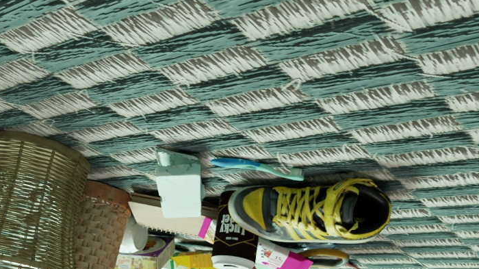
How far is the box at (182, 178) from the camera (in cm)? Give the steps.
Edge pixels: (177, 152), (177, 218)
Real span across the line of sight: about 10.4 cm
Apparent span = 218 - 152 = 66 px
Focal length: about 630 px
Depth = focal length * real span / apparent span = 630 * 10.4 / 66 = 99.3 cm
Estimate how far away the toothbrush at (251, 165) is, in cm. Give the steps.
Edge pixels: (210, 159), (304, 175)
Real span across the line of sight: about 13.6 cm
Apparent span = sqrt((304 - 210)^2 + (175 - 159)^2) = 95 px
Depth = focal length * real span / apparent span = 630 * 13.6 / 95 = 90.2 cm
